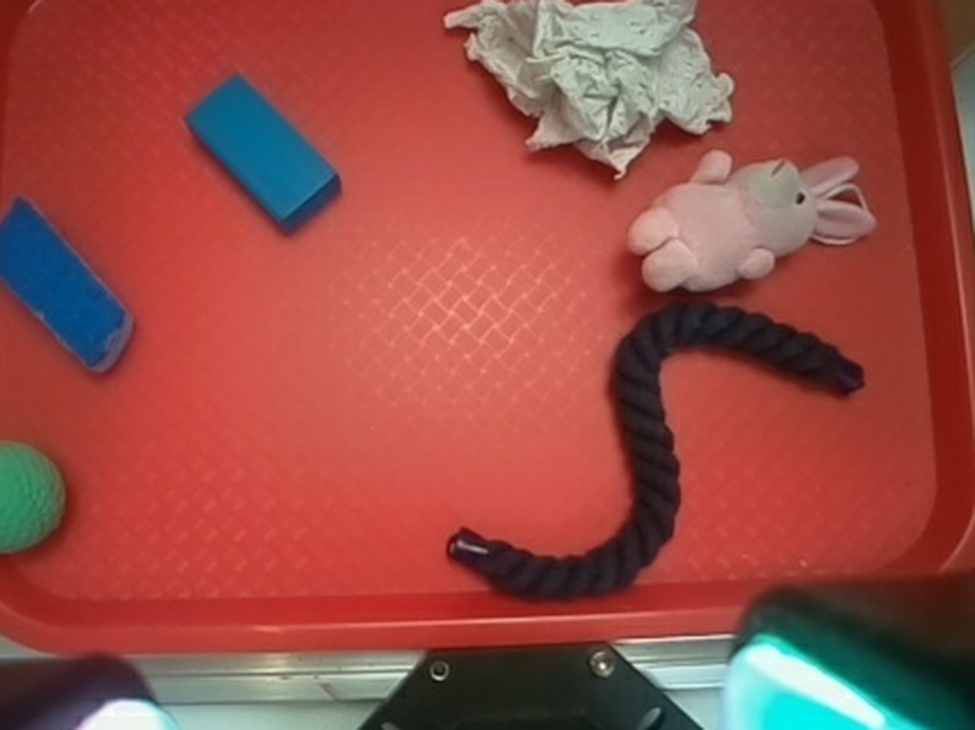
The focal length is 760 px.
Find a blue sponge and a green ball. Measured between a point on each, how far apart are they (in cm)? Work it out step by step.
Blue sponge: at (60, 284), depth ≈ 28.0 cm
Green ball: at (7, 498), depth ≈ 26.7 cm
Offset in the image plane ≈ 8.1 cm
Depth offset = 28.0 − 26.7 = 1.3 cm
Total distance = √(offset in the image plane² + depth offset²) = √(8.1² + 1.3²) = 8.2 cm
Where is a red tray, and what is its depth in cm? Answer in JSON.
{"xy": [455, 612], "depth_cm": 28.0}
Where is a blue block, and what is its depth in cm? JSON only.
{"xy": [263, 151], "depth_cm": 28.9}
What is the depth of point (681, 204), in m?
0.272
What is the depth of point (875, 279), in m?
0.301
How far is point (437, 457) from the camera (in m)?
0.293
